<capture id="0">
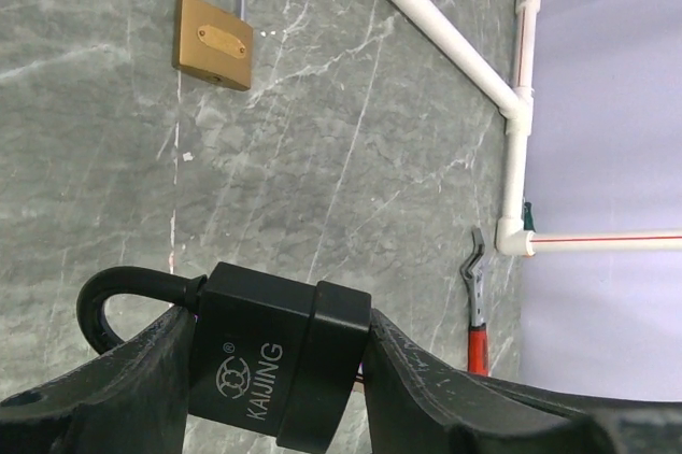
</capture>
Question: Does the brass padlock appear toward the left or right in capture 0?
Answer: Left

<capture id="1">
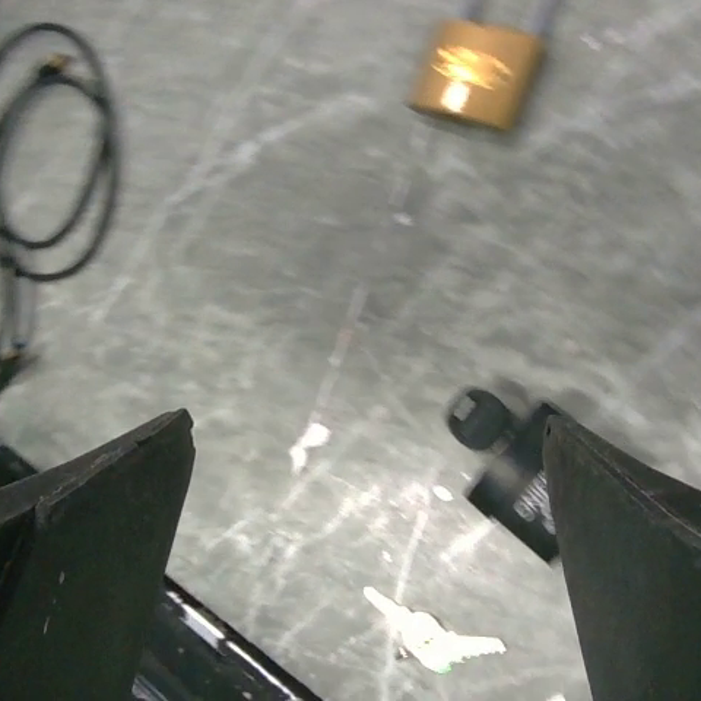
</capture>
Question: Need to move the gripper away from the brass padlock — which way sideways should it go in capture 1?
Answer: Left

